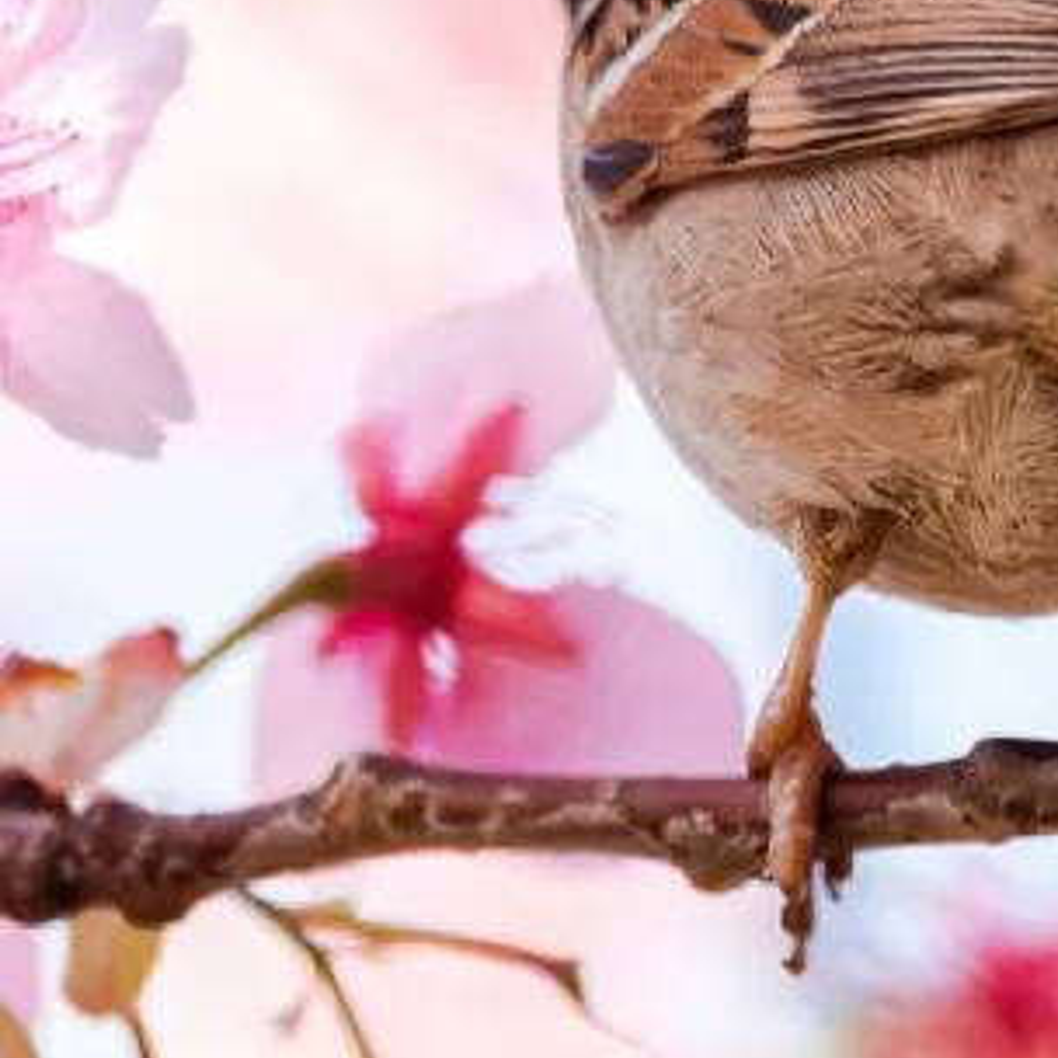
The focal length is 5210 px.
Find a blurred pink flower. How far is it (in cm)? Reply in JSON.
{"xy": [450, 596], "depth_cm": 30.0}
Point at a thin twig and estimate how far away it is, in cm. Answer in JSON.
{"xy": [353, 1038], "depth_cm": 25.8}
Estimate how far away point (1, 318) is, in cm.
28.5
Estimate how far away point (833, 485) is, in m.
0.31
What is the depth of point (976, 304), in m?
0.29
